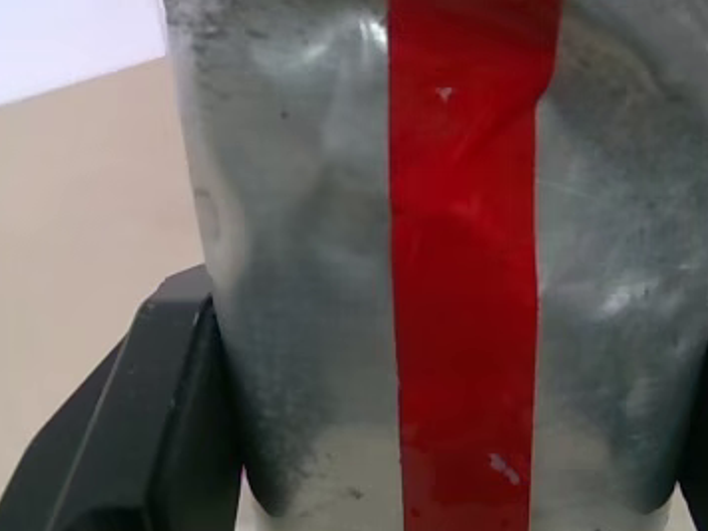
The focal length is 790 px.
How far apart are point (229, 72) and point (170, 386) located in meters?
0.028

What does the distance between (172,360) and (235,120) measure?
2.4 cm

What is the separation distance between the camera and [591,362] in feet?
0.218

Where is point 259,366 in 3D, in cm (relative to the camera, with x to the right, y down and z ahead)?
(-0.9, 0.9, 7.3)

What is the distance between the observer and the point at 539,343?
0.213ft

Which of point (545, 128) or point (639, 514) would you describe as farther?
point (639, 514)

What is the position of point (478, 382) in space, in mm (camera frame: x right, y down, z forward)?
(11, 10, 67)

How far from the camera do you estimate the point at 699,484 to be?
82 millimetres

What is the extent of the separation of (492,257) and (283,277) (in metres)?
0.018

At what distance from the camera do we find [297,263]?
2.57 inches

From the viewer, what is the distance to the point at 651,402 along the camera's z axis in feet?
0.235

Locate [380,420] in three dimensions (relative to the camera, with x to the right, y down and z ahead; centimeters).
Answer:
(0.2, 1.4, 7.0)

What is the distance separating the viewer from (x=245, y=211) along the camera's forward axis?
6.5cm

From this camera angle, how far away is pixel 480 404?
0.223 ft

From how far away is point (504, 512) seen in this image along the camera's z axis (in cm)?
7.5

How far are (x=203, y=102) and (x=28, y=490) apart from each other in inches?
1.34

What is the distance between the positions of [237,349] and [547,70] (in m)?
0.038

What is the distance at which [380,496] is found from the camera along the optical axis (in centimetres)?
7.5
